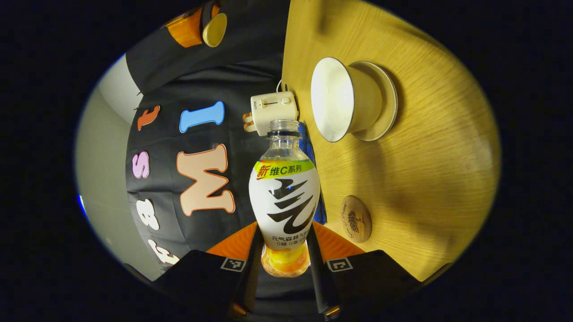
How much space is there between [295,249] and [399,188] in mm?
124

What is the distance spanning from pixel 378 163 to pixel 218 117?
0.77m

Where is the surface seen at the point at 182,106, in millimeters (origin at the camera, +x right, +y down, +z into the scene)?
(-650, -406, 663)

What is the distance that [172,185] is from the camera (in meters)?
0.62

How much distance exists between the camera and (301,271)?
0.12m

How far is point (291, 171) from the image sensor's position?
0.310 ft

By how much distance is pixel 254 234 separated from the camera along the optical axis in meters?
0.11

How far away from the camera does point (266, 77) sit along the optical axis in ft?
2.28

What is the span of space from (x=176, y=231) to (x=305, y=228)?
91.3 centimetres

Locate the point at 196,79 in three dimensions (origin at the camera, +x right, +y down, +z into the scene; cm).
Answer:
(-56.3, -59.8, 61.7)

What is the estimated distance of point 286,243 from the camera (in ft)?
0.33

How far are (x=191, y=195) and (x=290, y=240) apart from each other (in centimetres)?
72.9

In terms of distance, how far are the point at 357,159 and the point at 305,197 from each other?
132 millimetres

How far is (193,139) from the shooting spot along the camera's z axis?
67.0 centimetres

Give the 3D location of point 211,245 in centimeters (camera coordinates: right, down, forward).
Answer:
(-40.5, 50.3, 57.5)

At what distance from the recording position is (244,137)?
68.5cm

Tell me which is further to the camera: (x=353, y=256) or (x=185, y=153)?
(x=185, y=153)

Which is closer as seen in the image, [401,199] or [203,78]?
[401,199]

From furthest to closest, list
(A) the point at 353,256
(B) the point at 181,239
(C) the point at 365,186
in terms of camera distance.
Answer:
(B) the point at 181,239, (C) the point at 365,186, (A) the point at 353,256

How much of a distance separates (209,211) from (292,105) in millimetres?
678

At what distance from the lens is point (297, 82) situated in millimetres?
414

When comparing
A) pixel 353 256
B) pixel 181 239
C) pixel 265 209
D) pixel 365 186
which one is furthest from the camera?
pixel 181 239

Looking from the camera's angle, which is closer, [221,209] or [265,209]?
[265,209]
